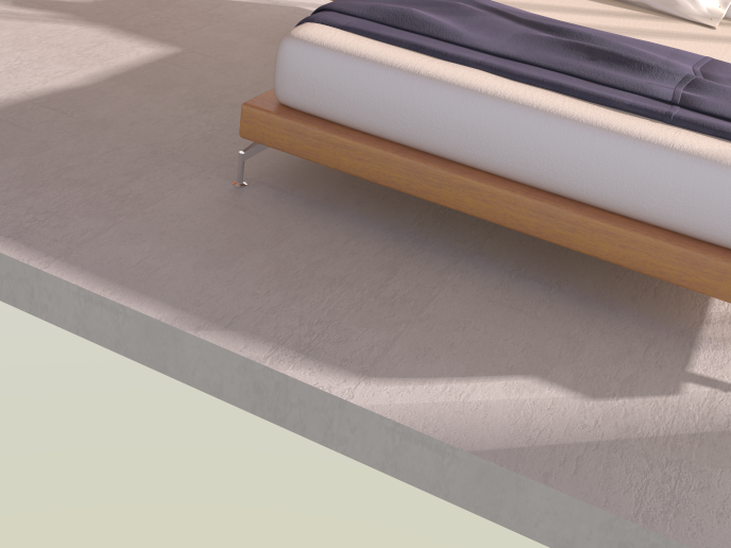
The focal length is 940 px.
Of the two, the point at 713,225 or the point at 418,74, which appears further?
the point at 418,74

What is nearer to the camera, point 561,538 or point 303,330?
point 561,538

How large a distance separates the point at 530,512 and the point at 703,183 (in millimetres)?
1074

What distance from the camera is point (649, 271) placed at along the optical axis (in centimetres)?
280

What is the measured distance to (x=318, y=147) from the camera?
3138mm

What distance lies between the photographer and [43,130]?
352 centimetres

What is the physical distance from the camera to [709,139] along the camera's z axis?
2769mm

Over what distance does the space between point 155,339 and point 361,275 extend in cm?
68

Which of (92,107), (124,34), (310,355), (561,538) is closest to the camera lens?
(561,538)

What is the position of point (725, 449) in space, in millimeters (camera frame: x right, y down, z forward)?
(928, 454, 2443)

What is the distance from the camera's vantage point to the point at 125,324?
2.64 meters

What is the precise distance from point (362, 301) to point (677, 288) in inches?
43.5

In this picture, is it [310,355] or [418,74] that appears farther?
[418,74]

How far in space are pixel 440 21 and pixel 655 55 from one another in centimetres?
77

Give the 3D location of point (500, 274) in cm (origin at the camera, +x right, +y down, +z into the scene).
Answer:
(44, 0, 307)

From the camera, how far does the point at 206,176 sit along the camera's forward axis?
11.1 ft

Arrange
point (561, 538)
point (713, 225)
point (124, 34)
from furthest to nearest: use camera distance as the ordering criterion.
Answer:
point (124, 34) > point (713, 225) > point (561, 538)

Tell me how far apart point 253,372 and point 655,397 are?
3.61 feet

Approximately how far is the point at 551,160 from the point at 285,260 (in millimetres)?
872

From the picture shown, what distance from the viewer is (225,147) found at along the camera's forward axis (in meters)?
3.62

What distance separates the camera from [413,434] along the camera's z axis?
2.34 m

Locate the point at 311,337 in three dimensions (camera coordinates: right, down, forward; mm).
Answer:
(-149, 175, 2611)

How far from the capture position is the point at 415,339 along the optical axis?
105 inches
